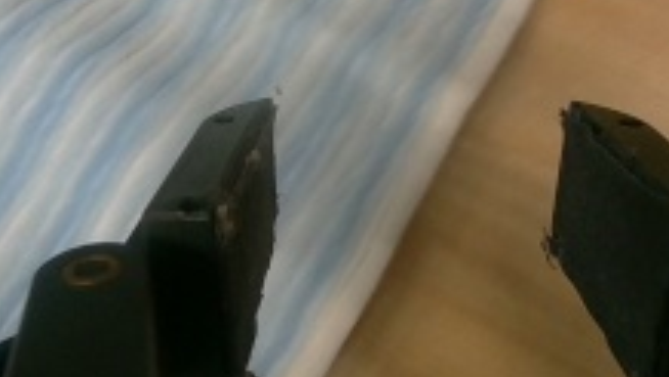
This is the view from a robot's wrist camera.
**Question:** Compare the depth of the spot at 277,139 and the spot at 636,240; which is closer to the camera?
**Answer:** The spot at 636,240

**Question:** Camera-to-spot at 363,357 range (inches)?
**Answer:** 6.1 inches

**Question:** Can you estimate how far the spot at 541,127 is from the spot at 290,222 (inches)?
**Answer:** 2.5 inches

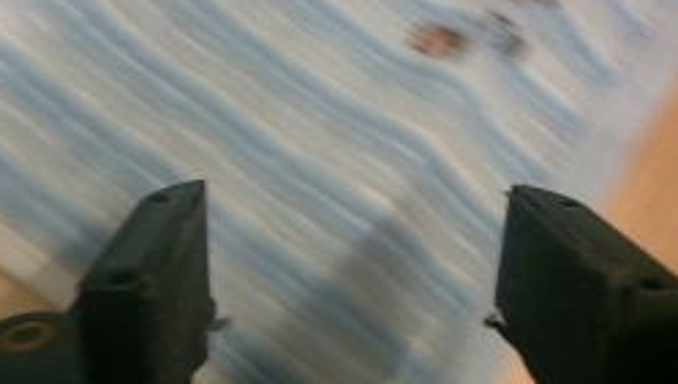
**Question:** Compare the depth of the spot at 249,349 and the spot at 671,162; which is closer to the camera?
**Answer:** The spot at 249,349

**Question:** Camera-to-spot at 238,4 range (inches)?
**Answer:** 5.7 inches

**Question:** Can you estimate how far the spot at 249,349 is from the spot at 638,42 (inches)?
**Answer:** 5.3 inches

